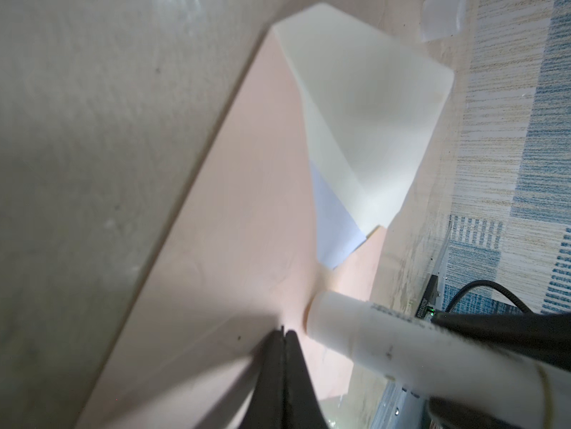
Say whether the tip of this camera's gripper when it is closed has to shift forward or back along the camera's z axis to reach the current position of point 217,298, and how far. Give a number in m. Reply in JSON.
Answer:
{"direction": "back", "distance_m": 0.023}

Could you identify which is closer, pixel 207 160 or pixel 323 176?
pixel 207 160

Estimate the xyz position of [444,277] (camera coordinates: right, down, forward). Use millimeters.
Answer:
(397, 148, 609)

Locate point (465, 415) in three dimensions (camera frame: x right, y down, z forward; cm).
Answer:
(5.7, 5.9, 7.8)

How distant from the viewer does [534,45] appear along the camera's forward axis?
0.424 m

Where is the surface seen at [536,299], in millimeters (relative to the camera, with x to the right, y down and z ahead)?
(565, 177, 550)

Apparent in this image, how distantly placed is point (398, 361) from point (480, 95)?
1.994ft

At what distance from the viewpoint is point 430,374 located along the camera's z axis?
8.5 centimetres

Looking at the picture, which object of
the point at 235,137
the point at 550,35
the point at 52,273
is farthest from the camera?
the point at 550,35

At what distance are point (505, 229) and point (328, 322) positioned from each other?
25.24 inches

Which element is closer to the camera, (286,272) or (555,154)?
(286,272)

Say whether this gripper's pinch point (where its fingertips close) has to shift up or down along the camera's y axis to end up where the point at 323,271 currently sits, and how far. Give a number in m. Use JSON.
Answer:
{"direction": "up", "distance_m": 0.022}

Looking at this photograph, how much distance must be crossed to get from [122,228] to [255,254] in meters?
0.040

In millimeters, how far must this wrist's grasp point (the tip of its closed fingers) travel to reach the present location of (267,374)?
24

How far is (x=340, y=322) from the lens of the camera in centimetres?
10.4

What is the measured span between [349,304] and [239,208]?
6.7cm

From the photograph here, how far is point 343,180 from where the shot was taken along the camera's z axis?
115 millimetres

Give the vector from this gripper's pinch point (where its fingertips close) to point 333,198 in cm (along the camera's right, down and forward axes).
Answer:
(2.4, -5.5, 1.6)

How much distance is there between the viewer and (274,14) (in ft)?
0.227

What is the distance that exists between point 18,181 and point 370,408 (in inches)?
11.62

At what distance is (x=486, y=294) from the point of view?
60.5cm

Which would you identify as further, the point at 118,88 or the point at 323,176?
the point at 323,176

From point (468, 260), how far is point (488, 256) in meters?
0.040

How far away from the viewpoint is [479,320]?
9.1cm

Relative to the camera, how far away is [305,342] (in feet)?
0.382

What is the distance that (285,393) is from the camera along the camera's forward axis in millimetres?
70

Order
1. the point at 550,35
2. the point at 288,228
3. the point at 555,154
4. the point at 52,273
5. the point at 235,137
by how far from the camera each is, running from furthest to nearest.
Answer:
the point at 555,154 → the point at 550,35 → the point at 288,228 → the point at 235,137 → the point at 52,273
